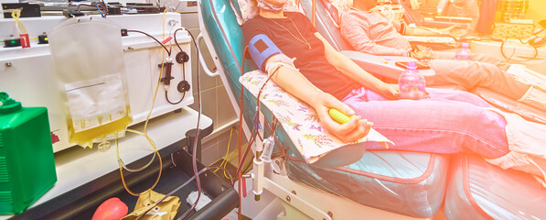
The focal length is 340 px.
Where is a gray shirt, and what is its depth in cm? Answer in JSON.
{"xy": [373, 34], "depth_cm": 198.1}
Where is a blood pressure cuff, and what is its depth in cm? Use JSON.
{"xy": [262, 49], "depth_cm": 115.4}
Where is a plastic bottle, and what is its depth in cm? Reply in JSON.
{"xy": [412, 83], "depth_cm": 134.8}
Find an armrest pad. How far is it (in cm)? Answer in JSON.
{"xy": [381, 64], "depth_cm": 144.9}
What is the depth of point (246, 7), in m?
1.335
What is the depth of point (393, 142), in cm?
109.6
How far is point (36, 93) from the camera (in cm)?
90.2
